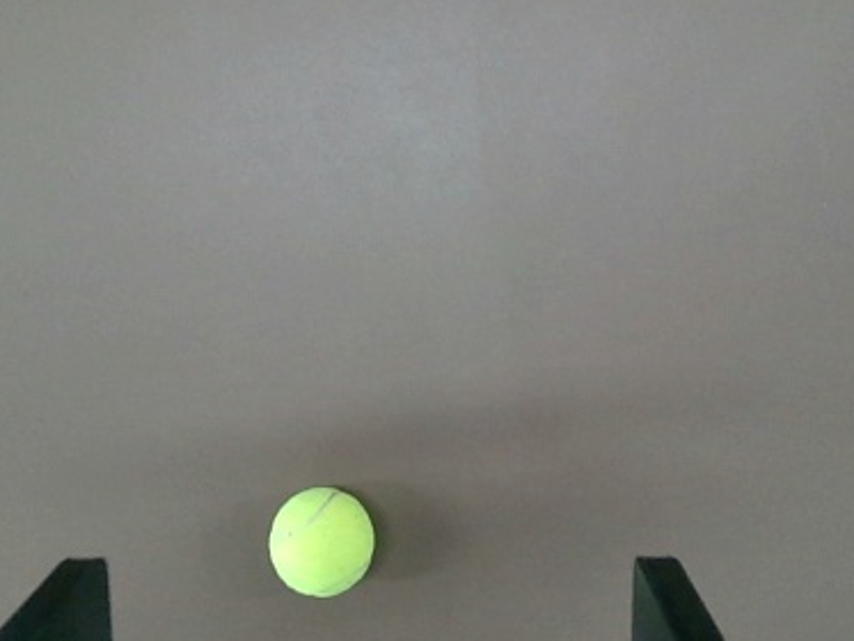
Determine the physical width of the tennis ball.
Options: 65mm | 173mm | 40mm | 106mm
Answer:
65mm
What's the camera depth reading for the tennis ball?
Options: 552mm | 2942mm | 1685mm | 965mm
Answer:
552mm
